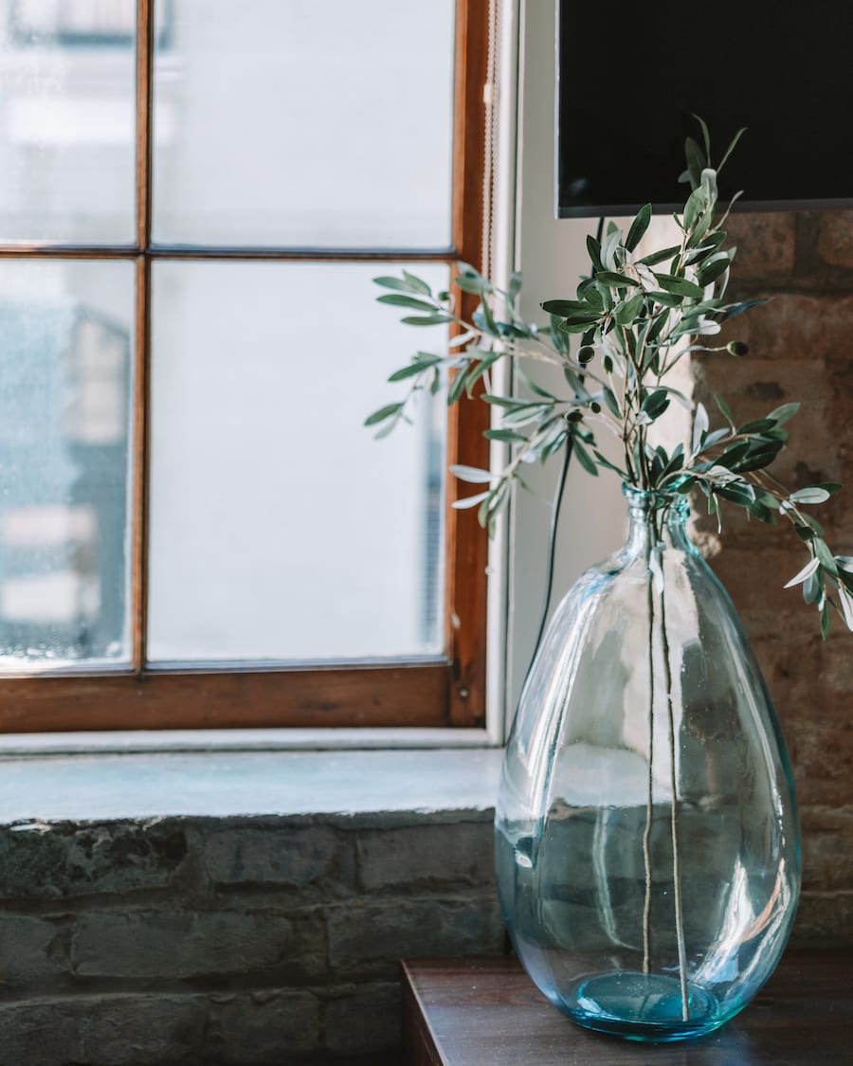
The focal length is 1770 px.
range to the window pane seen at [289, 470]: 6.0 feet
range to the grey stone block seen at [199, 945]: 5.3 feet
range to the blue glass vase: 4.7 feet
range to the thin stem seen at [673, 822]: 4.6 feet
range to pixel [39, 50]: 5.8 feet
